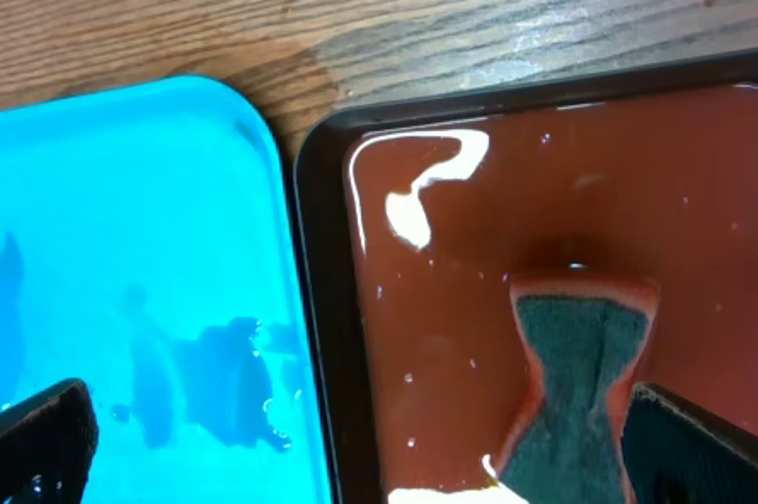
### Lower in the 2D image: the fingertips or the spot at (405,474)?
The spot at (405,474) is lower in the 2D image.

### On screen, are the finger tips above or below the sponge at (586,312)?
In the photo, the finger tips are below the sponge at (586,312).

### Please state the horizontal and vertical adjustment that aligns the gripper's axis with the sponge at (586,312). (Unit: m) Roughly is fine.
It's 0.08 m to the right and 0.05 m down in the gripper's frame.

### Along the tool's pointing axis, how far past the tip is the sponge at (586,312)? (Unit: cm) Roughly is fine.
10 cm along the approach axis.

